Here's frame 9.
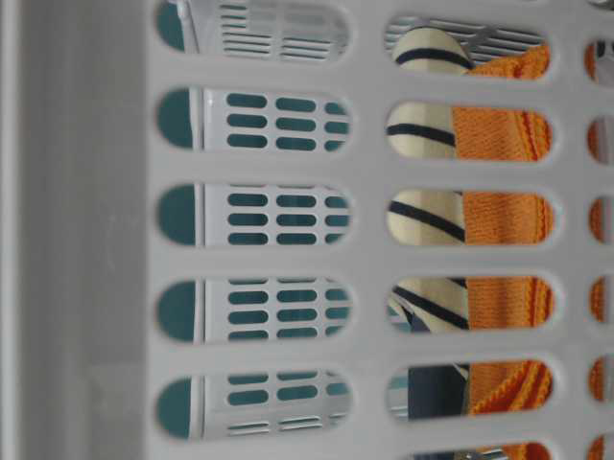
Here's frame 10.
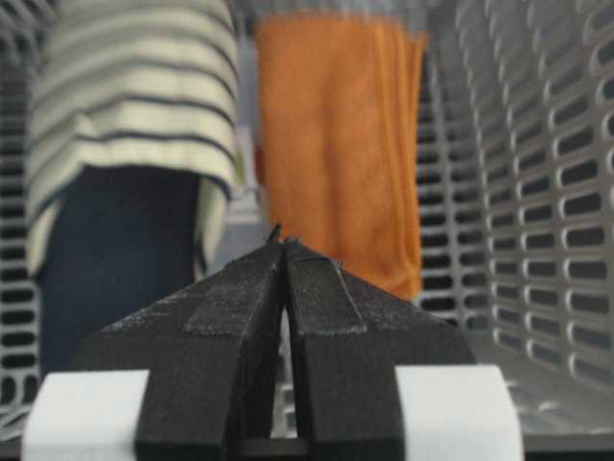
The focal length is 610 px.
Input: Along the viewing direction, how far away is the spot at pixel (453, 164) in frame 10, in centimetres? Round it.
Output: Approximately 39 cm.
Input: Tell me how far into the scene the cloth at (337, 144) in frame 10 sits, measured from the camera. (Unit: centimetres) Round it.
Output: Somewhere near 31 cm.
